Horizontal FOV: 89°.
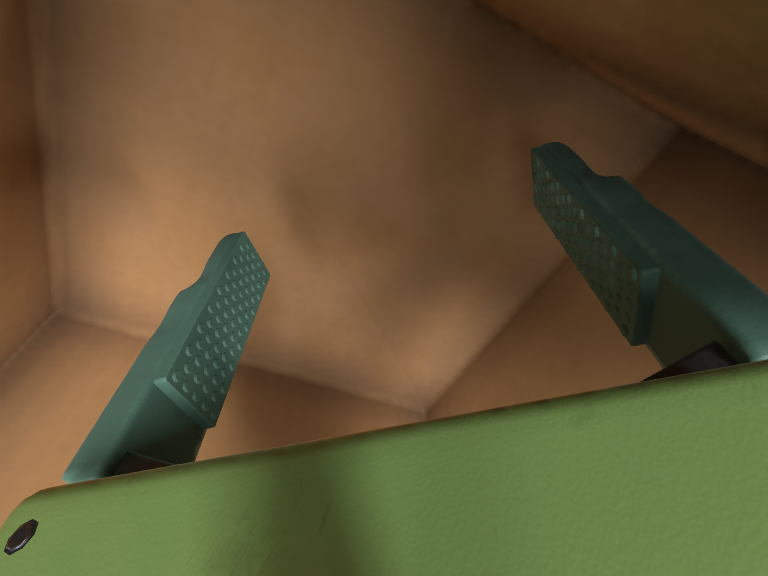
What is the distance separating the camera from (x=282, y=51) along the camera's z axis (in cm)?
16.0

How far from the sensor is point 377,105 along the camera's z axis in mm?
173

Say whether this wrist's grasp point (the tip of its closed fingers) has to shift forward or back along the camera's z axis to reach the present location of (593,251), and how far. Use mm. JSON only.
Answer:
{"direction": "back", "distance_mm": 48}

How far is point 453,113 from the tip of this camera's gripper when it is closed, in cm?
6.9

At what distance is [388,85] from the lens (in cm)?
16.8

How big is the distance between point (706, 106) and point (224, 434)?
256mm

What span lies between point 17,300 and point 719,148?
1.101ft

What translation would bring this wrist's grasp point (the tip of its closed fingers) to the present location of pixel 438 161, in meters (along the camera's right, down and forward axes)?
(0.025, -0.036, 0.045)

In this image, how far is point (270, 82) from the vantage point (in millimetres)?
167

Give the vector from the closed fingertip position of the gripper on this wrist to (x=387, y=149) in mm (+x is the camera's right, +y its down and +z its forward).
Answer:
(1, -40, 41)

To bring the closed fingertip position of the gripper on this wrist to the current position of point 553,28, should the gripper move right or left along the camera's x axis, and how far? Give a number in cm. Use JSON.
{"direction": "right", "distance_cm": 4.2}

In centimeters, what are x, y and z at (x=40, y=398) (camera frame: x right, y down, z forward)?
(-18.2, 5.9, 20.7)

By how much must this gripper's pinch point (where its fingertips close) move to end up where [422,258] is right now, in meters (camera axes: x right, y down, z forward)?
(0.021, 0.009, 0.080)

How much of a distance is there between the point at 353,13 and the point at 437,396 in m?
0.249

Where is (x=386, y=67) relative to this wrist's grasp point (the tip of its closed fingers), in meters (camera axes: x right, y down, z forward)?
(0.000, -0.067, 0.020)

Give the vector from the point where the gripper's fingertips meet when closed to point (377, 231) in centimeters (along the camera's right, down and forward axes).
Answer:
(-0.5, -0.5, 6.9)

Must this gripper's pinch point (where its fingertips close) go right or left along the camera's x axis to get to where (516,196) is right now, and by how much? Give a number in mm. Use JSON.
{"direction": "right", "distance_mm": 67}

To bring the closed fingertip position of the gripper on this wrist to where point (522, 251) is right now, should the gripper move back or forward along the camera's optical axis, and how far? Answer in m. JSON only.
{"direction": "forward", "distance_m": 0.078}

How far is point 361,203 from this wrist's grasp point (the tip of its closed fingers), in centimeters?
6.2

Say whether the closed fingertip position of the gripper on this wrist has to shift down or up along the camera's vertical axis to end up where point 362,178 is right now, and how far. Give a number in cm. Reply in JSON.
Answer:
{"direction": "up", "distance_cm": 2.9}
